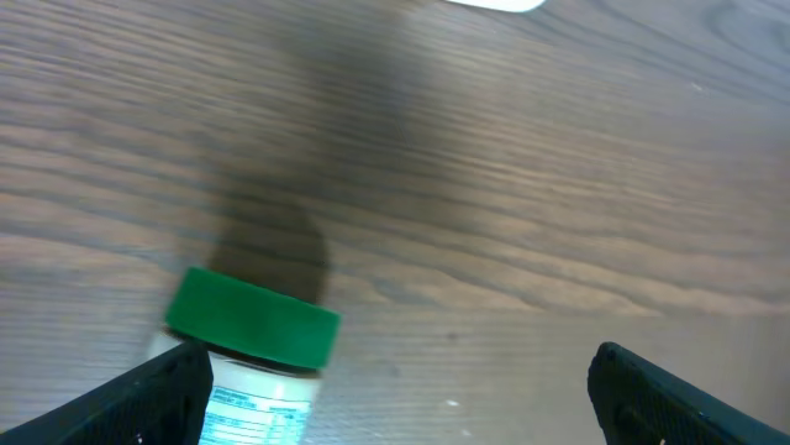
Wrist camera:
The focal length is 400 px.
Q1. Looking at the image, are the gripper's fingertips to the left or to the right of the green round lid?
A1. Right.

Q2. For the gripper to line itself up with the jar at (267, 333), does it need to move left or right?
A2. Left.

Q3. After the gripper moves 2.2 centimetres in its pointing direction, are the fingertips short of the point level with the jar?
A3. Yes.

